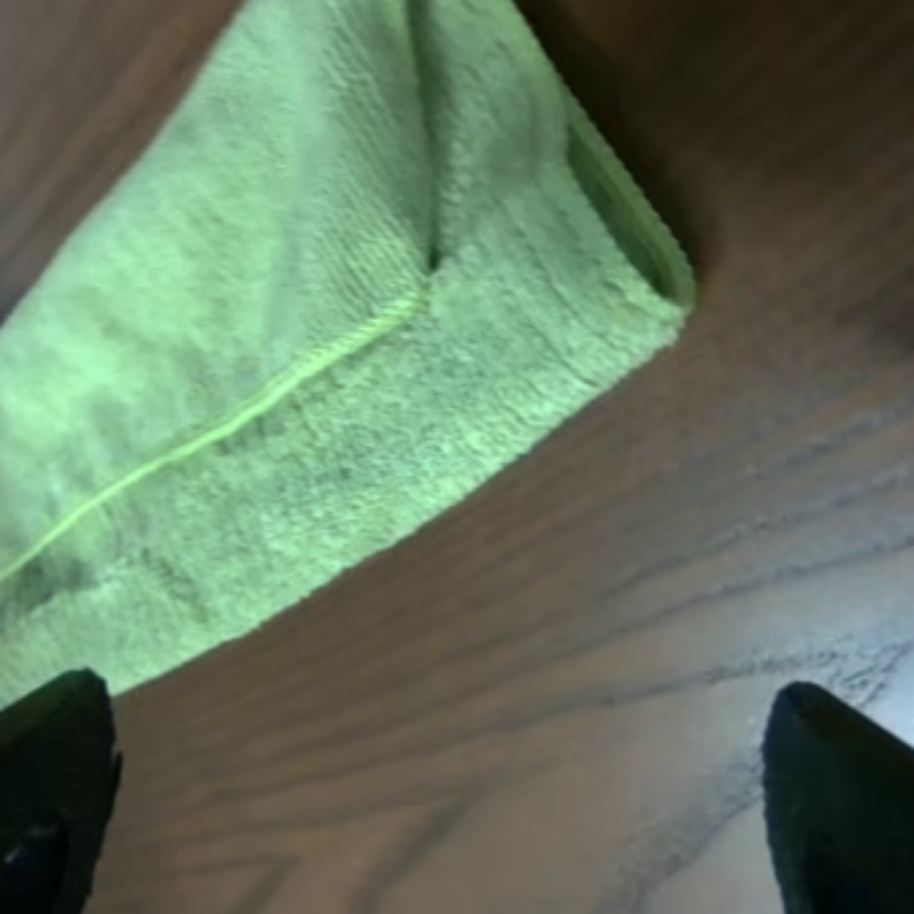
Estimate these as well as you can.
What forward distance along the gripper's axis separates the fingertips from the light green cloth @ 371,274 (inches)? About 3.9 in
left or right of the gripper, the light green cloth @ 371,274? Left
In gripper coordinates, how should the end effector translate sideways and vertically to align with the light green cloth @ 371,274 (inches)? 0.5 in to the left, then 1.0 in up
